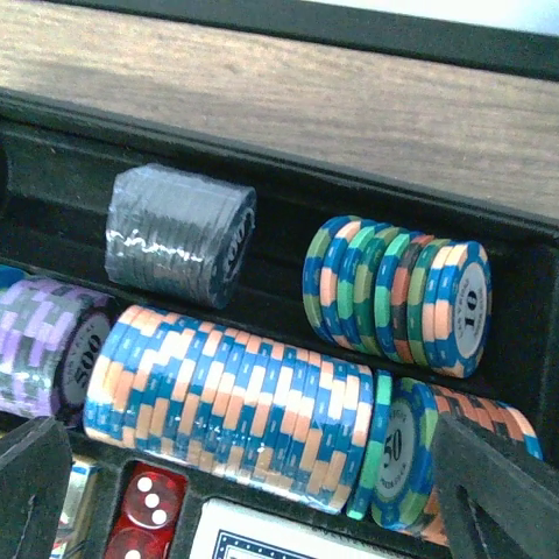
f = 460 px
Prompt: Tell me: which way should the gripper move sideways to avoid the dark wrapped roll, left or right?
Response: right

Prompt: Looking at this shot, are the fingertips on the right side of the red die?
Response: yep

Prompt: Which of the two, the open briefcase or the card deck, is farther from the gripper's fingertips right now?
Response: open briefcase

Prompt: Is 0.03 metres forward too short, in the sense that the gripper's fingertips would stop short of the red die?
Response: nope

